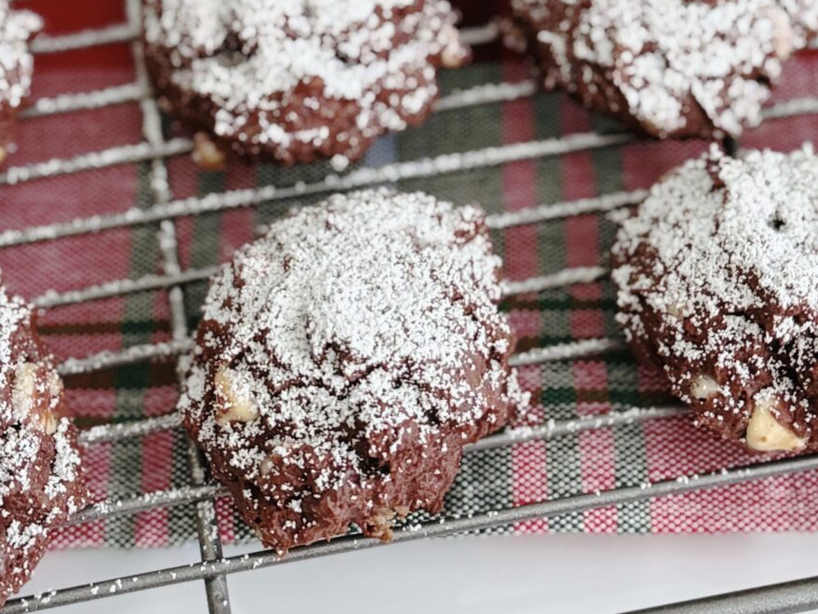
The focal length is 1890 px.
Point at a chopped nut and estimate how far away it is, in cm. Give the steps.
Location: (33, 398)
Edges: (26, 364), (46, 434)
Size in pixels = √((46 - 26)² + (434 - 364)²) = 73 px
Real size ≈ 1.2 cm
Depth = focal length · real size / size in pixels = 1890 · 1.2 / 73 = 31.1 cm
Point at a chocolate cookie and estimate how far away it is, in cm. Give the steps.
Location: (350, 364)
Edges: (248, 522), (453, 206)
Size in pixels = √((453 - 248)² + (522 - 206)²) = 377 px
Real size ≈ 6.0 cm
Depth = focal length · real size / size in pixels = 1890 · 6.0 / 377 = 30.1 cm
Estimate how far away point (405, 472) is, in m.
0.300
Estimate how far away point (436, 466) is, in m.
0.303
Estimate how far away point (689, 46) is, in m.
0.329
